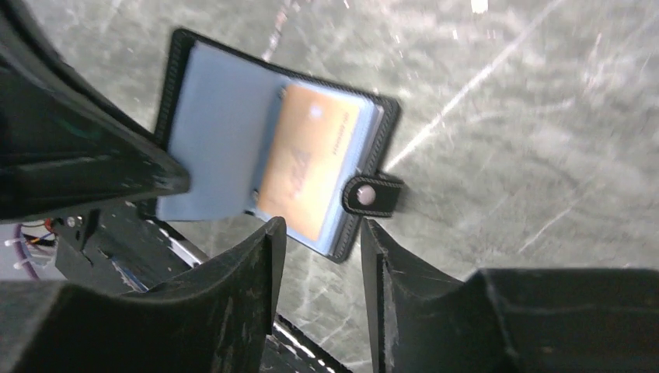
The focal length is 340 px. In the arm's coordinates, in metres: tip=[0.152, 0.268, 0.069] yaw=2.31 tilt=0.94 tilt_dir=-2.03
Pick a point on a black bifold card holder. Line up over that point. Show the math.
Black bifold card holder: pixel (275, 135)
Spot straight below the gripper: (371, 214)
Offset right in the image ≈ -0.062 m
Offset up in the image ≈ 0.049 m
Image right, in the arm's axes = (cos(yaw), sin(yaw)) = (cos(2.31), sin(2.31)) = (-0.674, 0.739)
Image up, in the arm's axes = (-sin(yaw), cos(yaw)) = (-0.739, -0.674)
Move = offset right × image right + offset up × image up = -0.062 × (-0.674, 0.739) + 0.049 × (-0.739, -0.674) = (0.006, -0.079) m
Goal = tip + move = (0.152, 0.268) + (0.006, -0.079) = (0.158, 0.189) m
Length of the move = √(0.006² + (-0.079)²) = 0.079 m
Already lined up (within 0.02 m)? 0.079 ≥ 0.02, so no
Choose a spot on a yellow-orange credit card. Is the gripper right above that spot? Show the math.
Yellow-orange credit card: pixel (314, 130)
Spot straight below the gripper: (371, 214)
Offset right in the image ≈ -0.032 m
Offset up in the image ≈ 0.051 m
Image right, in the arm's axes = (cos(yaw), sin(yaw)) = (cos(2.31), sin(2.31)) = (-0.674, 0.739)
Image up, in the arm's axes = (-sin(yaw), cos(yaw)) = (-0.739, -0.674)
Move = offset right × image right + offset up × image up = -0.032 × (-0.674, 0.739) + 0.051 × (-0.739, -0.674) = (-0.016, -0.058) m
Goal = tip + move = (0.152, 0.268) + (-0.016, -0.058) = (0.136, 0.210) m
Length of the move = √((-0.016)² + (-0.058)²) = 0.060 m
Lined up (within 0.02 m)? 0.060 ≥ 0.02, so no
